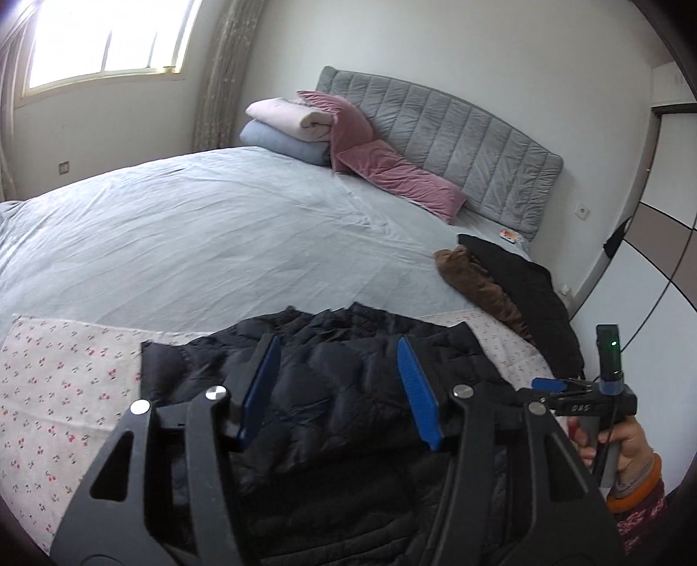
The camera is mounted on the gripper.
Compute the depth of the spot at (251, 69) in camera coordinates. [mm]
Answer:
Its depth is about 1666 millimeters.
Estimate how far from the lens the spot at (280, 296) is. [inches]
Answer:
It's about 19 inches away.
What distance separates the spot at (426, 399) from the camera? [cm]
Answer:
The camera is 8 centimeters from the spot at (426, 399).
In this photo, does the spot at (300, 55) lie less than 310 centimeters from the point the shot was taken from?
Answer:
yes
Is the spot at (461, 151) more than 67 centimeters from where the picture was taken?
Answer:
yes
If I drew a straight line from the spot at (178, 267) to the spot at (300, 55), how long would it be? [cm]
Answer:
About 197 centimeters.
